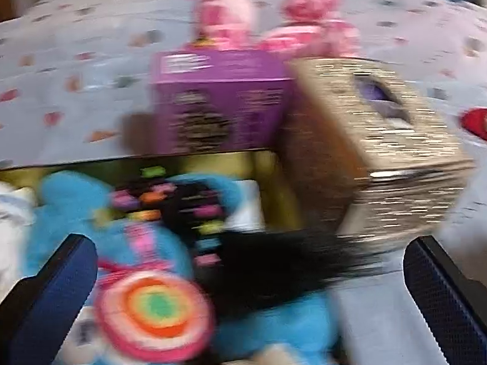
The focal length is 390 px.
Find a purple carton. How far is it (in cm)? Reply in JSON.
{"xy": [216, 100], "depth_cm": 32.7}
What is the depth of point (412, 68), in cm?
59.7
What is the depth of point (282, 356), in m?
0.16
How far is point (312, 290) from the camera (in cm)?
18.4
